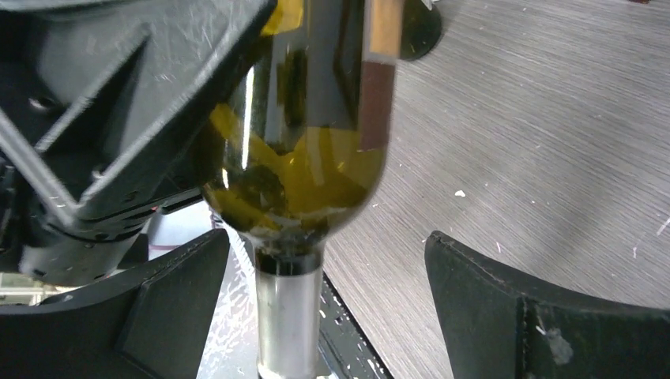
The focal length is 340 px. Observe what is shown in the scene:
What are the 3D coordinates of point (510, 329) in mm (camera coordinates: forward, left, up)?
(78, -41, -31)

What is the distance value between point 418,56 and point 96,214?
40.5 centimetres

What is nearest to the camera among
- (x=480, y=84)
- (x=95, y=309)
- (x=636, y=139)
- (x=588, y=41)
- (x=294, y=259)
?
(x=95, y=309)

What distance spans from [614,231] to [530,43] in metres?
0.191

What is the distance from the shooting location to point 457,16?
394mm

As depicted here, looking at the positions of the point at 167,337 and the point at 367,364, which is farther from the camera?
the point at 367,364

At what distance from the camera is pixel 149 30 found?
0.273 ft

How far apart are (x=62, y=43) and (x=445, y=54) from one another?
384 mm

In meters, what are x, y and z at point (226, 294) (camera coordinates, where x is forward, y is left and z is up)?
(0.596, 0.183, -0.176)

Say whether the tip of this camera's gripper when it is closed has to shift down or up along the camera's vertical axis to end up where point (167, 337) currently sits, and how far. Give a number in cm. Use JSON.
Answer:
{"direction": "down", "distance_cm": 2.2}

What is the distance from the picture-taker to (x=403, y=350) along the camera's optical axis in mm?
359

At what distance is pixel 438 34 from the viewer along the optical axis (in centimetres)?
40.2

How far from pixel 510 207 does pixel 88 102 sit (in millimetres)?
325

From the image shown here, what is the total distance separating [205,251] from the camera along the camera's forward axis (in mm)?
123

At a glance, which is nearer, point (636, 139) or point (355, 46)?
point (355, 46)

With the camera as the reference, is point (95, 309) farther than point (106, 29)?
No

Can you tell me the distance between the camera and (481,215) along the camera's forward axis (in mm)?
332

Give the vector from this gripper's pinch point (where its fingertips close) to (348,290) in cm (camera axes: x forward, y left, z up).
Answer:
(27.4, -2.5, -10.2)

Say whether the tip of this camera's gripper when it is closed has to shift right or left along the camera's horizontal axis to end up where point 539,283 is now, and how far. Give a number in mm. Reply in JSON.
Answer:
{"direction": "right", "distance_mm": 56}

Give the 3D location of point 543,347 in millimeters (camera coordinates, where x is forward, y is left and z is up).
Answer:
(66, -41, -30)

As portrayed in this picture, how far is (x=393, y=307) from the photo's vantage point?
378mm

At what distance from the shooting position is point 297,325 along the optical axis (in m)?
0.126

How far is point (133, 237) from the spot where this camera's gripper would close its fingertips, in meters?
0.108

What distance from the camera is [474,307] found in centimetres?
9.7

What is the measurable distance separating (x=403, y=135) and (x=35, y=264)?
355 millimetres

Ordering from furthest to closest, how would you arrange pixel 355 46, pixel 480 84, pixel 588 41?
pixel 480 84
pixel 588 41
pixel 355 46

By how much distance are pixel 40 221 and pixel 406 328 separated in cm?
32.3
